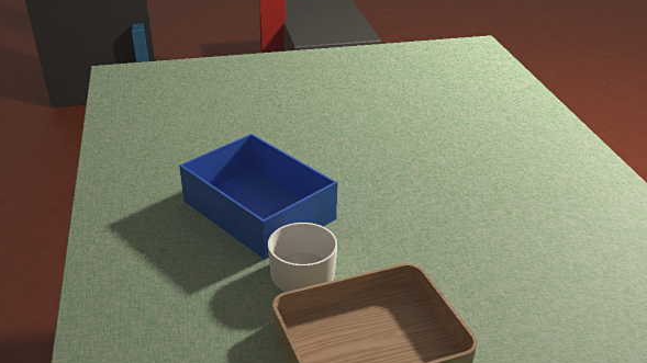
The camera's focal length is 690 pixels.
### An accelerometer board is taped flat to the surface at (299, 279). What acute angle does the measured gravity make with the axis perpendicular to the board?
Roughly 87°

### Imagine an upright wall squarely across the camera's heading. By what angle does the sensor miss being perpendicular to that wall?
Roughly 57°

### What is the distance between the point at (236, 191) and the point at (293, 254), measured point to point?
Roughly 22 centimetres

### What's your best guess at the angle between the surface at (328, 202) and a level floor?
Roughly 90°

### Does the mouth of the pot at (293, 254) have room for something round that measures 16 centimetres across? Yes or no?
No

